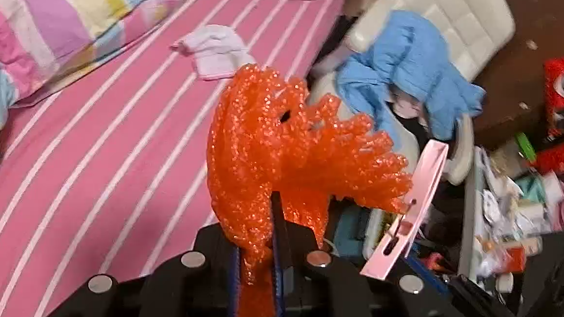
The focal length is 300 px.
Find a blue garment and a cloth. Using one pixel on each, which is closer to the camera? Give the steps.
Blue garment: at (409, 56), depth ≈ 87.8 cm
Cloth: at (217, 49), depth ≈ 65.0 cm
Depths: 65.0 < 87.8
Answer: cloth
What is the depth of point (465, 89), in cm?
98.4
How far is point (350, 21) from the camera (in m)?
1.095
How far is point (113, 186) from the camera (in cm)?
48.1
